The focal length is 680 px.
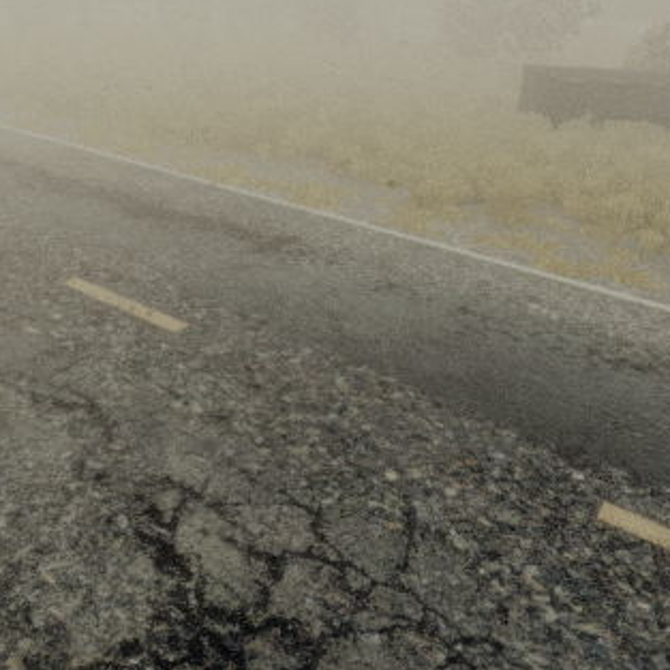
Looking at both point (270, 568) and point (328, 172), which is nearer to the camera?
point (270, 568)

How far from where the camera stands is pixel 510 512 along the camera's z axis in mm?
4236

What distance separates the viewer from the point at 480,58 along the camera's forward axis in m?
25.1

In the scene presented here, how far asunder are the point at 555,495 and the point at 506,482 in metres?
0.30

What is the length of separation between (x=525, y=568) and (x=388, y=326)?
2702 mm

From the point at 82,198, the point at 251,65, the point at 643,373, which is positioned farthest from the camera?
the point at 251,65

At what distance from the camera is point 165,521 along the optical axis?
4062 millimetres

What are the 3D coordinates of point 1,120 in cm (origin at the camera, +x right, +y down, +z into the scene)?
(-679, -439, 1346)

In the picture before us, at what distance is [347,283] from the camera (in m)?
6.97

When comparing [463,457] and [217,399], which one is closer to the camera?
[463,457]

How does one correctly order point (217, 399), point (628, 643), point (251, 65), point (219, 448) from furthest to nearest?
point (251, 65), point (217, 399), point (219, 448), point (628, 643)

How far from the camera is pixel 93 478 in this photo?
14.2 feet

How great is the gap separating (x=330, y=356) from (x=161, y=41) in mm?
25112

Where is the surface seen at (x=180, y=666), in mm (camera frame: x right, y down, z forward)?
(-692, 1454, 3353)

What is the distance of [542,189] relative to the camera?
432 inches

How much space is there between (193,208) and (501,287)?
4104 millimetres

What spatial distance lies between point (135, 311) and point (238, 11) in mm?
31796

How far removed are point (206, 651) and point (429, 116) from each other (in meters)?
14.4

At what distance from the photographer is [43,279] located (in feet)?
21.6

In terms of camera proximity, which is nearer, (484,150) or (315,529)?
(315,529)

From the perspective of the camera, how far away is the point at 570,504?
4320mm

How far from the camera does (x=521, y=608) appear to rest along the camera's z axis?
367cm

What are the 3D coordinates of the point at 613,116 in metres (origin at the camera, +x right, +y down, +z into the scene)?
(6.41, -5.07, 15.14)
